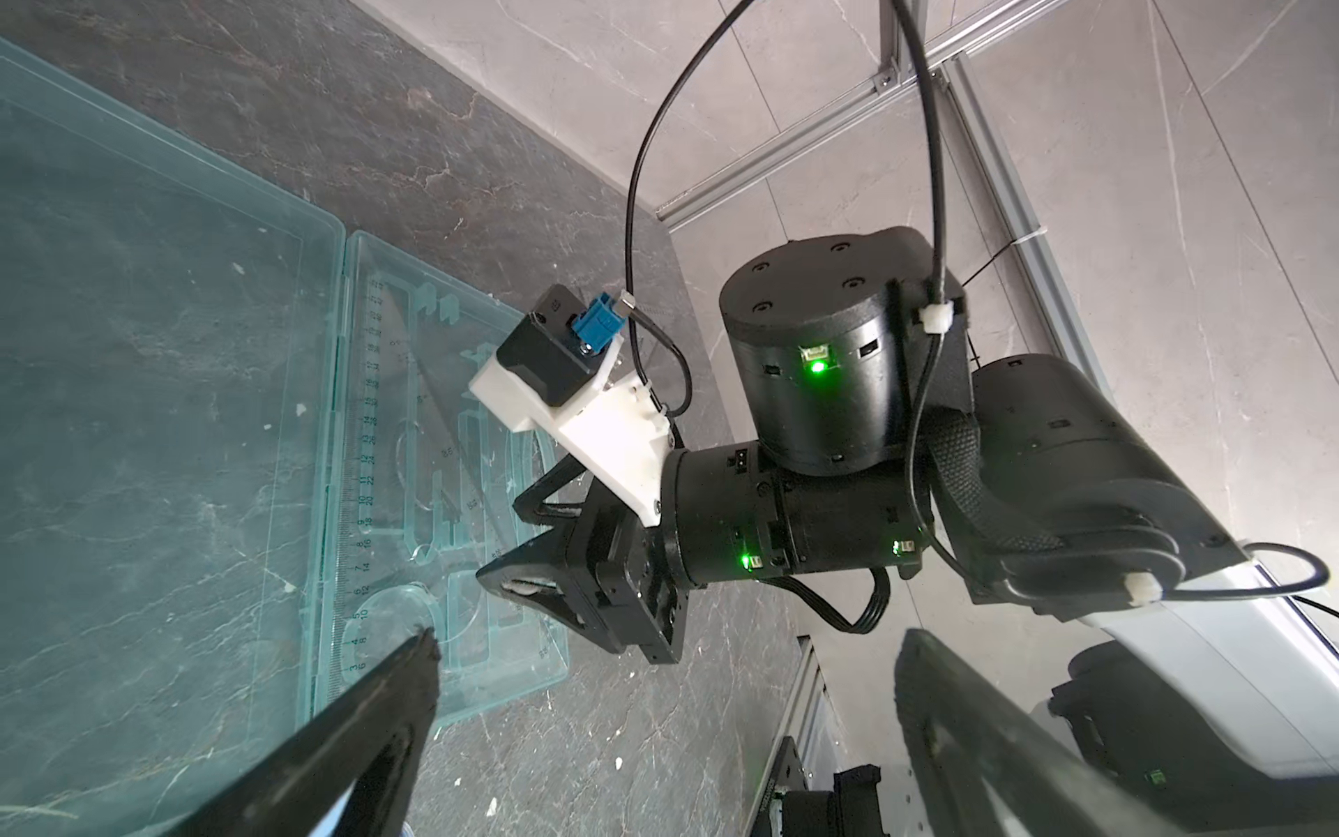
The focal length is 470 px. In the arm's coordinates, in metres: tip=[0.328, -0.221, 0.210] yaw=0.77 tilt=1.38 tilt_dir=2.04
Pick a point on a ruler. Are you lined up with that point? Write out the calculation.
Ruler: pixel (370, 449)
Going straight down, the gripper lands at: (236, 757)
Error right in the image ~ -0.008 m, after correcting for the viewing angle (in raw pixels, the point is right of the landing spot)
Error up in the image ~ 0.126 m
Image right, in the arm's axes = (cos(yaw), sin(yaw)) = (cos(0.77), sin(0.77)) = (0.718, 0.696)
Image up, in the arm's axes = (-sin(yaw), cos(yaw)) = (-0.696, 0.718)
Move = error right * image right + error up * image up = -0.008 * (0.718, 0.696) + 0.126 * (-0.696, 0.718) = (-0.093, 0.085) m
Goal = tip + move = (0.328, -0.221) + (-0.093, 0.085) = (0.235, -0.136) m
Distance to move = sqrt((-0.093)**2 + 0.085**2) = 0.126 m
Lined up (within 0.02 m)? 0.126 >= 0.02, so no
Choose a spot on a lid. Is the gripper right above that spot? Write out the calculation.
Lid: pixel (145, 325)
Going straight down, the gripper lands at: (236, 757)
Error right in the image ~ -0.105 m
Error up in the image ~ 0.123 m
Image right, in the arm's axes = (cos(yaw), sin(yaw)) = (cos(0.77), sin(0.77)) = (0.718, 0.696)
Image up, in the arm's axes = (-sin(yaw), cos(yaw)) = (-0.696, 0.718)
Move = error right * image right + error up * image up = -0.105 * (0.718, 0.696) + 0.123 * (-0.696, 0.718) = (-0.161, 0.015) m
Goal = tip + move = (0.328, -0.221) + (-0.161, 0.015) = (0.167, -0.206) m
Distance to move = sqrt((-0.161)**2 + 0.015**2) = 0.162 m
Lined up (within 0.02 m)? 0.162 >= 0.02, so no
